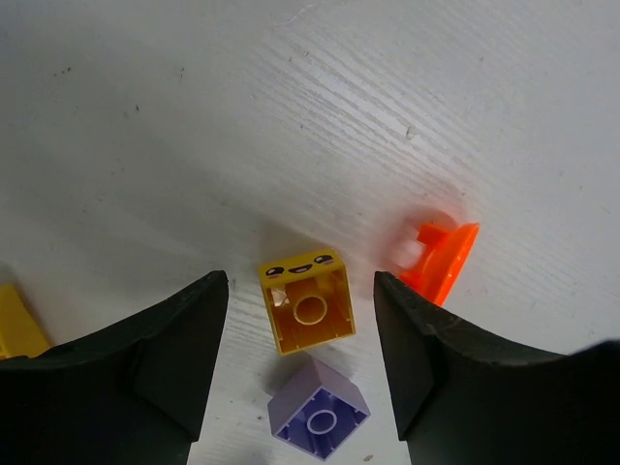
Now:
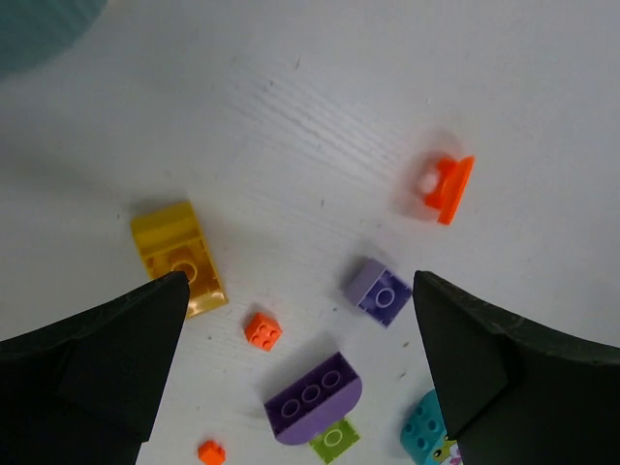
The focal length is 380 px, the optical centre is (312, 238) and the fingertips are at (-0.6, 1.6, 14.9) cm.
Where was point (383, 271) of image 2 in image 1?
[317, 390]
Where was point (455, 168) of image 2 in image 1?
[448, 238]
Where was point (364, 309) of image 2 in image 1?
[288, 438]
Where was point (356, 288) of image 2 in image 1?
[281, 405]
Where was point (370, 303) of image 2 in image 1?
[299, 428]
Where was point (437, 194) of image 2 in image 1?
[416, 271]
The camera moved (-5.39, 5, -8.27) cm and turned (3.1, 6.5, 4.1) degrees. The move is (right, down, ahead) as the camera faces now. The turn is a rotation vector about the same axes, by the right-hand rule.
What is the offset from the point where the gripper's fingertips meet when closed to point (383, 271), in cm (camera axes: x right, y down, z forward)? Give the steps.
In image 1: (317, 390)
Lens distortion: small
With the camera's turn undone = (317, 390) rotated by (-3.1, -6.5, -4.1) degrees = (285, 416)
Shift in y = 416 - 271 = 145 px
Pixels from centre = 416 - 238 = 178 px
Depth = (focal length × move down - pixels from centre × move ahead) / shift = (380 × 5 - 178 × (-8.27)) / 145 = (1900 - (-1472.06)) / 145 = 3372.06 / 145 = 23.3 cm
Right of the camera = (x - centre x) × depth / focal length = (383 - 312) × 23.3 / 380 = 4.4 cm
Down from the camera = (y - centre y) × depth / focal length = (271 - 238) × 23.3 / 380 = 2.0 cm
Offset = (right, down, depth) - fingertips = (4.4, 2.0, 23.3) - (-0.6, 1.6, 14.9) = (5.0, 0.4, 8.4) cm
Between the fingers? no
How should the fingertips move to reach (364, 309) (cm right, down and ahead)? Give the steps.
In image 1: (288, 438)
Lens distortion: small
With the camera's turn undone = (288, 438) rotated by (-3.1, -6.5, -4.1) degrees = (259, 470)
Shift in y = 470 - 309 = 161 px
Pixels from centre = 470 - 238 = 232 px
Depth = (focal length × move down - pixels from centre × move ahead) / shift = (380 × 5 - 232 × (-8.27)) / 161 = (1900 - (-1918.64)) / 161 = 3818.64 / 161 = 23.7 cm
Right of the camera = (x - centre x) × depth / focal length = (364 - 312) × 23.7 / 380 = 3.2 cm
Down from the camera = (y - centre y) × depth / focal length = (309 - 238) × 23.7 / 380 = 4.4 cm
Offset = (right, down, depth) - fingertips = (3.2, 4.4, 23.7) - (-0.6, 1.6, 14.9) = (3.8, 2.8, 8.8) cm
Between the fingers? no
